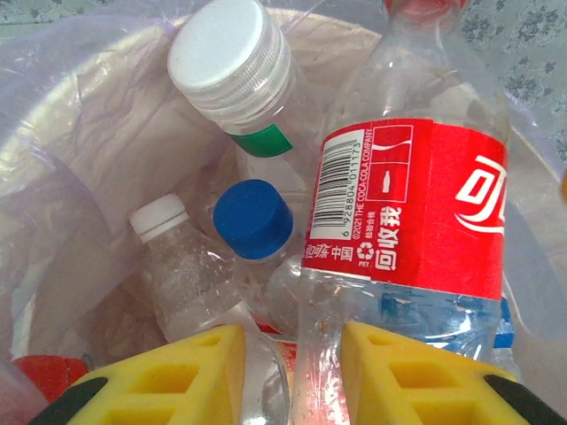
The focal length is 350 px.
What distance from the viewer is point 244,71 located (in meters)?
0.111

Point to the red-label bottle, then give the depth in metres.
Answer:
(407, 212), 0.093 metres

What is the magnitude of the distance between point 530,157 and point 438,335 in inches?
5.83

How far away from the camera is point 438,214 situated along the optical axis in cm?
9.2

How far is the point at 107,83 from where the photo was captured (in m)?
0.107

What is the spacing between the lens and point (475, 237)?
9.3 cm

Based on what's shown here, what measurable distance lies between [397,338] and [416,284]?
0.056 feet

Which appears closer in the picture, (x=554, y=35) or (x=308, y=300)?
(x=308, y=300)

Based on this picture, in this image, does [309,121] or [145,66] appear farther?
[309,121]

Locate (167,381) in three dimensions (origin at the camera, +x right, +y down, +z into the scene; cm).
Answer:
(-2.5, 3.5, 7.2)

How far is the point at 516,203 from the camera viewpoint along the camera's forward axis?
204 mm

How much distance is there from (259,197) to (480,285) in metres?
0.081

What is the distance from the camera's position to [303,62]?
6.73 inches

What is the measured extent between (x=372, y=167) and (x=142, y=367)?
0.076m

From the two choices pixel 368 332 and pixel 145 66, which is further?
pixel 145 66

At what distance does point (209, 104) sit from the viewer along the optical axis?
11.5 cm

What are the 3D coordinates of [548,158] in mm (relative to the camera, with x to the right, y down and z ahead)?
(140, -29, 184)

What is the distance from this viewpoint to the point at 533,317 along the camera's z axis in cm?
21.2
